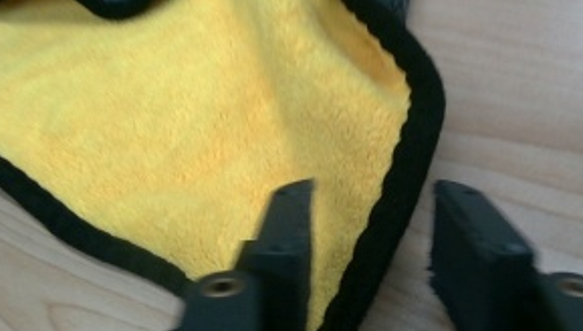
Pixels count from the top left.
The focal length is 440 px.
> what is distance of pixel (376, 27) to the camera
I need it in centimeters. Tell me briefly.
In camera coordinates, pixel (376, 27) has a depth of 17 centimeters.
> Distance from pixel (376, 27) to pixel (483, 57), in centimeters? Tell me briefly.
Between pixel (483, 57) and pixel (376, 27), the distance is 4 centimeters.
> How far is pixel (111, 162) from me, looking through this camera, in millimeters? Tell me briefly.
The camera is separated from pixel (111, 162) by 185 millimeters.
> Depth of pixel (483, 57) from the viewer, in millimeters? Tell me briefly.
Along the camera's viewing axis, pixel (483, 57) is 160 millimeters out.
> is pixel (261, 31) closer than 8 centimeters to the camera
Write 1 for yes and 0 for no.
0
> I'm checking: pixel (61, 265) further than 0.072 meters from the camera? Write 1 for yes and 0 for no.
1
